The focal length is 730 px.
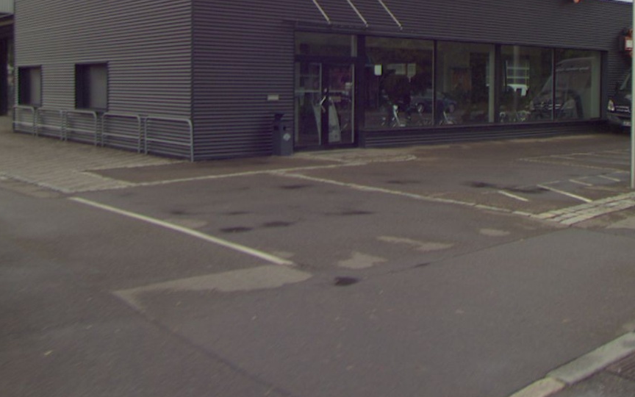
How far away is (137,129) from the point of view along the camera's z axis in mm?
16373

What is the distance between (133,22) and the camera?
16.0 meters

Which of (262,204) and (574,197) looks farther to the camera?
(574,197)

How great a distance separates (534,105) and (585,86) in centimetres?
180

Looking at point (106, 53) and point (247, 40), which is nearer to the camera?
point (247, 40)

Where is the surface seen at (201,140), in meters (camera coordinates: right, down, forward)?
(-2.35, -1.11, 14.47)

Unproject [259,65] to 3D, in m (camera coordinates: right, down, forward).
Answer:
(-1.23, -2.70, 15.23)

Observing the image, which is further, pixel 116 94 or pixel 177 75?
pixel 116 94

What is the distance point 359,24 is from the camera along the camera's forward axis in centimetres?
1521

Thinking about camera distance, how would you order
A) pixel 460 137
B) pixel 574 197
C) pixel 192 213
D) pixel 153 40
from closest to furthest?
1. pixel 192 213
2. pixel 574 197
3. pixel 153 40
4. pixel 460 137

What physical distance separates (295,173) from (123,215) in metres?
4.37

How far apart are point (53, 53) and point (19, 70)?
2763mm

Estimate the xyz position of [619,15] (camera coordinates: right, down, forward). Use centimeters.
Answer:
(1017, -595, 2484)

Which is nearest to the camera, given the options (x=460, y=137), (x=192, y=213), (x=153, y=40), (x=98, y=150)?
(x=192, y=213)

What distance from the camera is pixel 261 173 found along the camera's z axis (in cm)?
1228

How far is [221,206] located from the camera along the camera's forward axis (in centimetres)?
909

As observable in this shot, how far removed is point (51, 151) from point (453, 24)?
1063 centimetres

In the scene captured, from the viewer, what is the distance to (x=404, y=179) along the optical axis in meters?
11.9

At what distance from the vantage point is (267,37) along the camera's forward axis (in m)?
15.3

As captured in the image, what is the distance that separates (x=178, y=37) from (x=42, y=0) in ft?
26.3

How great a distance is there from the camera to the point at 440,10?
18.8 meters

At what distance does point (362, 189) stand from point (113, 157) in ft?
21.4

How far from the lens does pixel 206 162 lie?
14.1 metres
